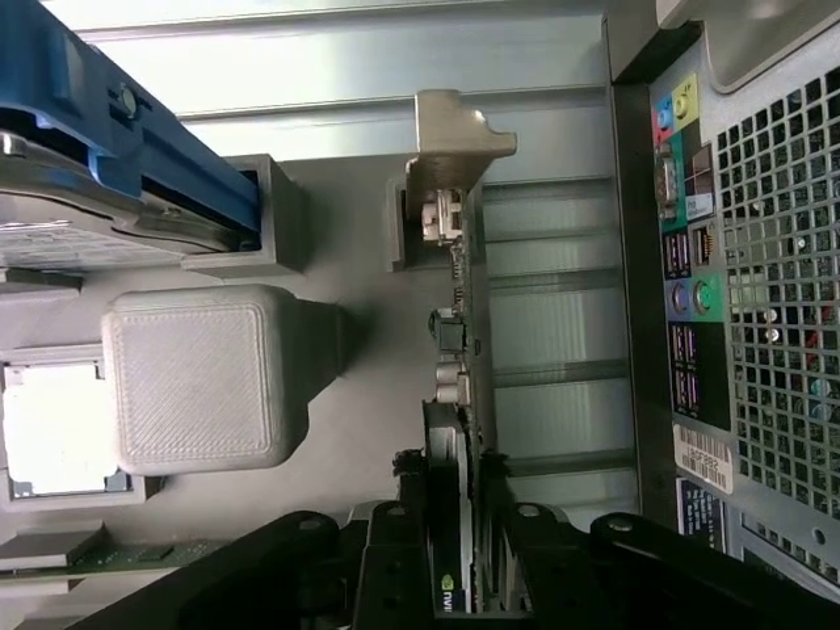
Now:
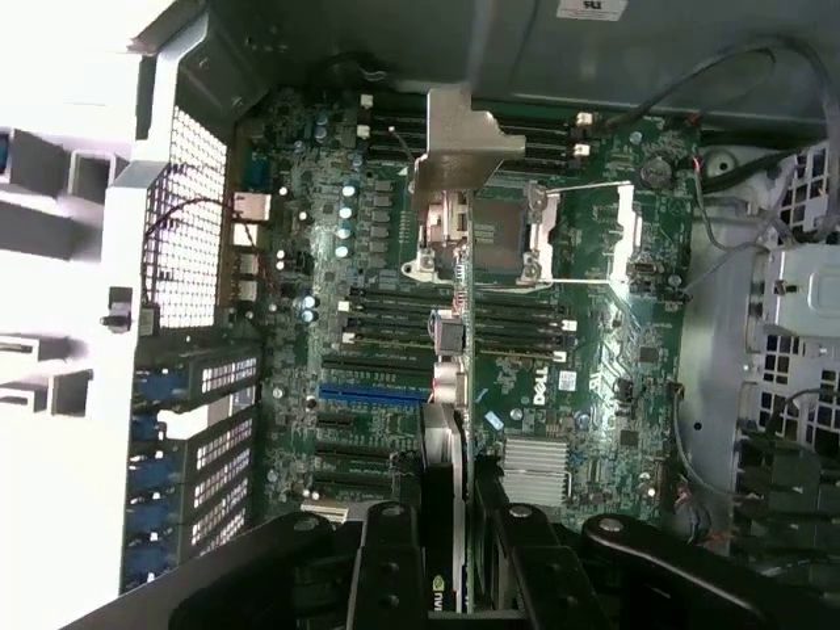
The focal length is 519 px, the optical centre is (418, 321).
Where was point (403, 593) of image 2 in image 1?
on the gripper
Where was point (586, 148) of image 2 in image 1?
out of view
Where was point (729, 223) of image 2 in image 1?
out of view
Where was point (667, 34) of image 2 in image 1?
out of view
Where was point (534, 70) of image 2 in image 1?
out of view
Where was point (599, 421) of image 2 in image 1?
out of view
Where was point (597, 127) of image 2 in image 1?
out of view
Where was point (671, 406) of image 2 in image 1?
out of view
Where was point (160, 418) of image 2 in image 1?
out of view
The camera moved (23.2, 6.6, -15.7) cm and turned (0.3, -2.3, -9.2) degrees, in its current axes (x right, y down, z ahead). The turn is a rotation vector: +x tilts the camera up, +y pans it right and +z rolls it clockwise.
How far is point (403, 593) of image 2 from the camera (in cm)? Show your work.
Match in image 1: it moves with the camera, so can't triangulate
Depth by eye ≈ 7.6 cm
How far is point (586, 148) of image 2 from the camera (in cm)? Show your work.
Match in image 1: out of view, so can't triangulate
Depth by eye ≈ 33.2 cm
